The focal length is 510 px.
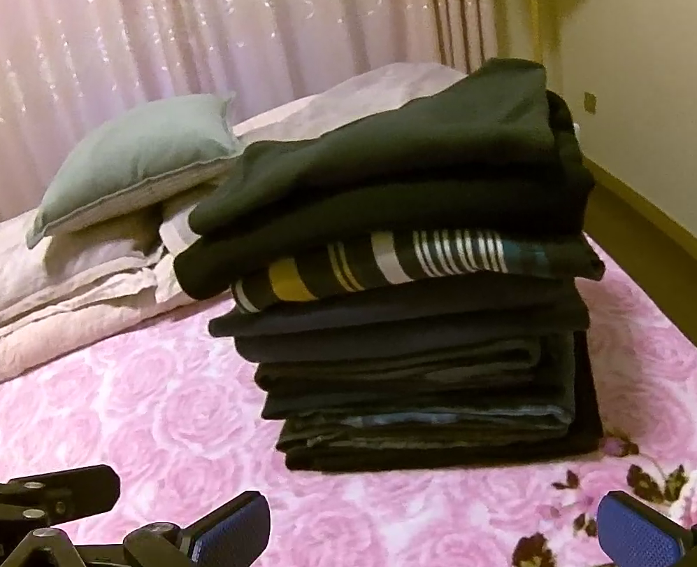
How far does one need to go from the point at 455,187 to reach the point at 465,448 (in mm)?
281

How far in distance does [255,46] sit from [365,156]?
1718 mm

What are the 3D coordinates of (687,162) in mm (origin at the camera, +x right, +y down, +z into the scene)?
(1089, -453, 1437)

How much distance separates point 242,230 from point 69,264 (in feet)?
2.029

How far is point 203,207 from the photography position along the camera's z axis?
45.9 centimetres

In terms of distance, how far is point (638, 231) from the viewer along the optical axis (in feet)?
5.627

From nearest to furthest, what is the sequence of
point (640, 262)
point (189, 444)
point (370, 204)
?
point (370, 204)
point (189, 444)
point (640, 262)

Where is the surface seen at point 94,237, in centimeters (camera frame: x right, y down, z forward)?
(-47.6, -10.1, 89.5)

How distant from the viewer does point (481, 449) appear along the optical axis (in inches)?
19.97

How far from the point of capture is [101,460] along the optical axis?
65.8 cm

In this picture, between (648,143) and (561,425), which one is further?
(648,143)

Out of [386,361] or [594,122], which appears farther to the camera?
[594,122]

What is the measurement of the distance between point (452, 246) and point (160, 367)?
1.863 feet

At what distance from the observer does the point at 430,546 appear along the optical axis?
43.9cm

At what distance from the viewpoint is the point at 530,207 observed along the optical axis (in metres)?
0.348

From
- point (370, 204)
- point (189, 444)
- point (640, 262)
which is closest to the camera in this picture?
point (370, 204)

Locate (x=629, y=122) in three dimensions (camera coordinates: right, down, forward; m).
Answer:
(1.023, -0.655, 1.709)

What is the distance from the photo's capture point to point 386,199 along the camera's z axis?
39.6 cm

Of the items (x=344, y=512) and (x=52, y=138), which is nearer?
(x=344, y=512)

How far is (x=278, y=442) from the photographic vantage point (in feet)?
1.848

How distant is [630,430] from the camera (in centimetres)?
47.3

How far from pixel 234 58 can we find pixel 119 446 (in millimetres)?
1617

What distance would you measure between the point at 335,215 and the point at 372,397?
7.65 inches
